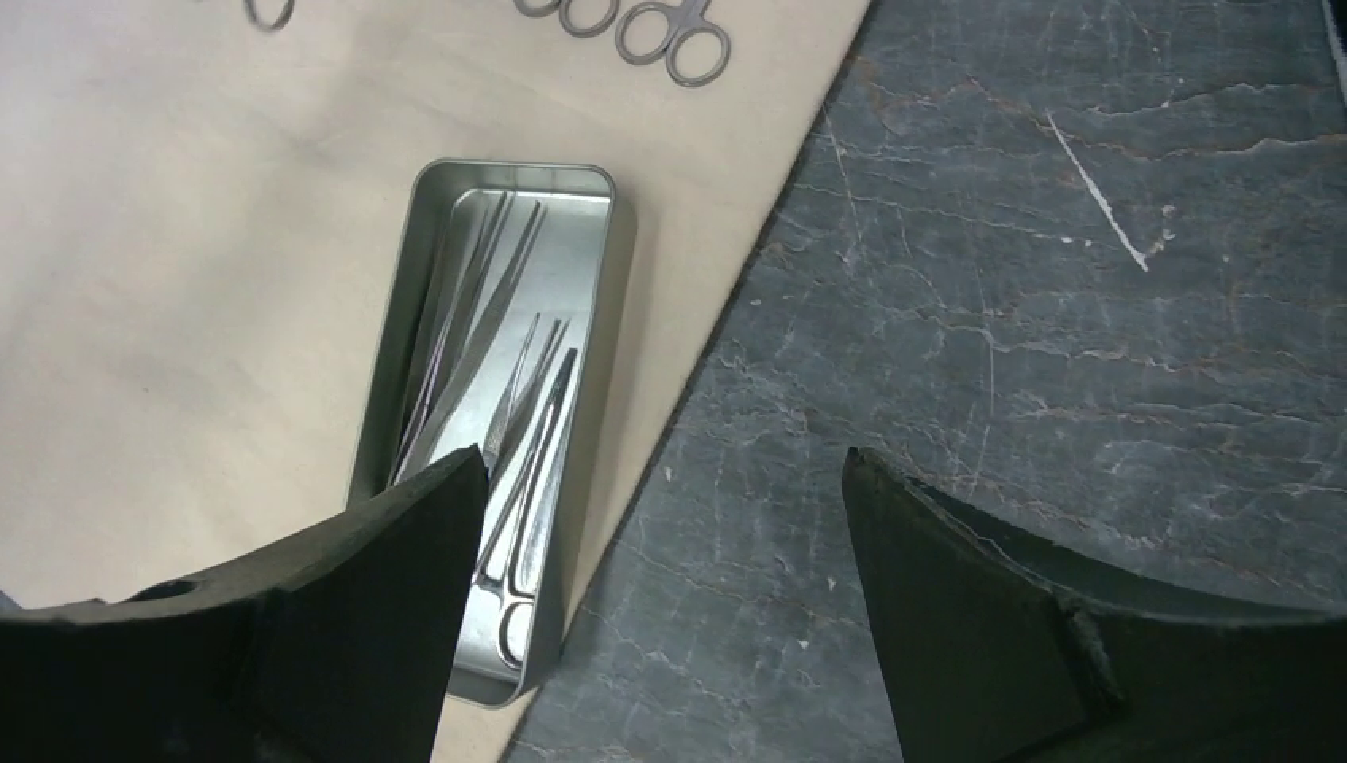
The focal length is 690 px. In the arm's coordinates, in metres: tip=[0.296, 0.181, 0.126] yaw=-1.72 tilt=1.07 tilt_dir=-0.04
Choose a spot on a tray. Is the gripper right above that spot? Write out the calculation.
Tray: pixel (558, 202)
Going straight down, the gripper lands at: (729, 479)
Error right in the image ≈ -0.070 m
Error up in the image ≈ 0.116 m
Image right, in the arm's axes = (cos(yaw), sin(yaw)) = (cos(-1.72), sin(-1.72)) = (-0.149, -0.989)
Image up, in the arm's axes = (-sin(yaw), cos(yaw)) = (0.989, -0.149)
Move = error right · image right + error up · image up = -0.070 · (-0.149, -0.989) + 0.116 · (0.989, -0.149) = (0.125, 0.052) m
Target = tip + move = (0.296, 0.181) + (0.125, 0.052) = (0.421, 0.233) m
Distance to move = √(0.125² + 0.052²) = 0.135 m
Lined up (within 0.02 m)? 0.135 ≥ 0.02, so no
